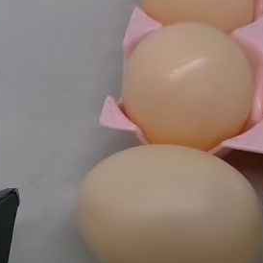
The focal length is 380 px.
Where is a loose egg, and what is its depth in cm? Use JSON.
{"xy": [171, 218], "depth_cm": 8.1}
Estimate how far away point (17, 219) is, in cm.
11.5
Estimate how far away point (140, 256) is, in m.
0.084
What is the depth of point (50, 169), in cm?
12.5
